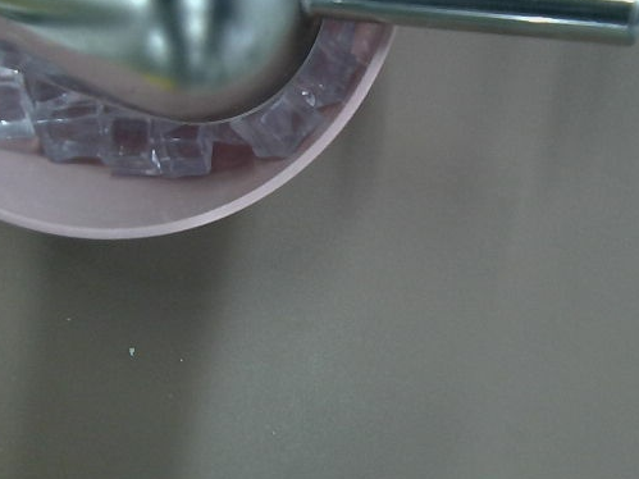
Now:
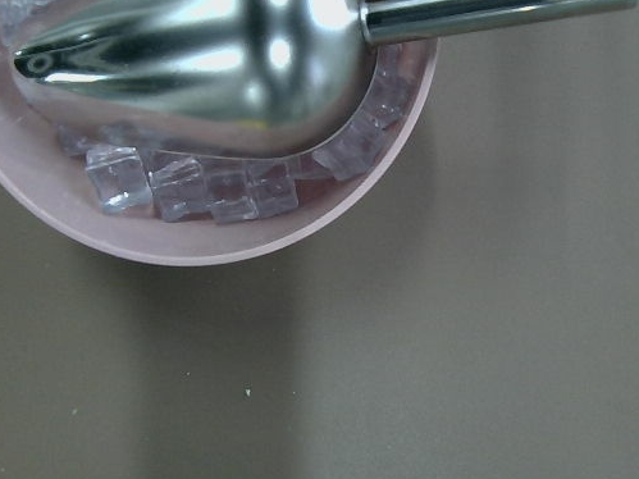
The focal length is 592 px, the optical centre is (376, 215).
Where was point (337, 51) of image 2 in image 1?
[268, 12]
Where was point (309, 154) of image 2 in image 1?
[225, 123]
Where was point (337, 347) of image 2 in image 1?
[237, 322]
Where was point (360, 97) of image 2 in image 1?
[291, 73]
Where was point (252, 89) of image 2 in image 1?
[156, 37]
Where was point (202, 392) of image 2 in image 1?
[82, 341]
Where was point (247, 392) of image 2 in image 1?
[131, 351]
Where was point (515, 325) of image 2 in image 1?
[430, 335]
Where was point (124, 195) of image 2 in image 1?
[1, 123]
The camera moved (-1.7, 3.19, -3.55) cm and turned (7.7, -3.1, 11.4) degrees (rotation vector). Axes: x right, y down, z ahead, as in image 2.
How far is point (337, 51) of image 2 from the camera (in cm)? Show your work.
Same point in image 1: (268, 12)
Lens distortion: small
With the camera's turn undone = (268, 12) rotated by (-7.7, 3.1, -11.4) degrees = (275, 119)
Shift in y = 119 - 51 = 68 px
Pixels from centre = 119 - 215 = -96 px
Depth = (focal length × move down - pixels from centre × move ahead) / shift = (592 × 3.19 - (-96) × (-3.55)) / 68 = (1888.48 - 340.8) / 68 = 1547.68 / 68 = 22.8 cm
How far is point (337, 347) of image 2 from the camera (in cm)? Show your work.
Same point in image 1: (237, 322)
Lens distortion: small
With the camera's turn undone = (237, 322) rotated by (-7.7, 3.1, -11.4) degrees = (298, 428)
Shift in y = 428 - 347 = 81 px
Pixels from centre = 428 - 215 = 213 px
Depth = (focal length × move down - pixels from centre × move ahead) / shift = (592 × 3.19 - 213 × (-3.55)) / 81 = (1888.48 - (-756.15)) / 81 = 2644.63 / 81 = 32.6 cm
